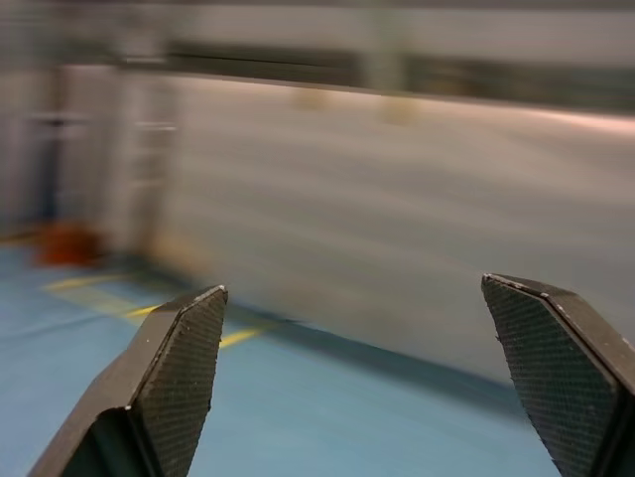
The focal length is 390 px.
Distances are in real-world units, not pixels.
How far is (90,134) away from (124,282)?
31.6 cm

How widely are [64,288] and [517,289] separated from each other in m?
0.930

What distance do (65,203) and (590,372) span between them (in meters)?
0.969

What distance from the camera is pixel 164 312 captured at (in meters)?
0.081

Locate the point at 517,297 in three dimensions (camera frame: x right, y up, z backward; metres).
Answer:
(0.044, -0.012, -0.086)

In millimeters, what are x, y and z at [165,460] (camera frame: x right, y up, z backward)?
(-27, -38, -68)

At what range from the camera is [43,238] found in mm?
852

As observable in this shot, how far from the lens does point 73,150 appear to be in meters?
0.809

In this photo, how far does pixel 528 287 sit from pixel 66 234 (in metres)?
0.967

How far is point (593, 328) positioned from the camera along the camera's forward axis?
70 millimetres

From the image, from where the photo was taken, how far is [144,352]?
7.0 centimetres

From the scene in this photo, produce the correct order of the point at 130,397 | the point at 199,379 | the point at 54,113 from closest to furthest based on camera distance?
1. the point at 130,397
2. the point at 199,379
3. the point at 54,113

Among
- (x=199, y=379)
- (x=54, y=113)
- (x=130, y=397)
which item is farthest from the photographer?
(x=54, y=113)

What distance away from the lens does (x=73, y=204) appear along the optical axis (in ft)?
2.705

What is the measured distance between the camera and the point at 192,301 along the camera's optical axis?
88 millimetres

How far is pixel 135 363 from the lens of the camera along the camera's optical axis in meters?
0.068

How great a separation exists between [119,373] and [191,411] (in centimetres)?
2.0

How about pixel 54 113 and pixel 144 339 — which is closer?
pixel 144 339

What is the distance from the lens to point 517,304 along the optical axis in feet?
0.284

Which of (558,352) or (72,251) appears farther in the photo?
(72,251)

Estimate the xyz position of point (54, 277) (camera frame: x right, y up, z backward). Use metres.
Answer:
(-0.572, -0.072, -0.833)

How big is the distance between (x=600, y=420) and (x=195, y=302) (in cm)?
7.9
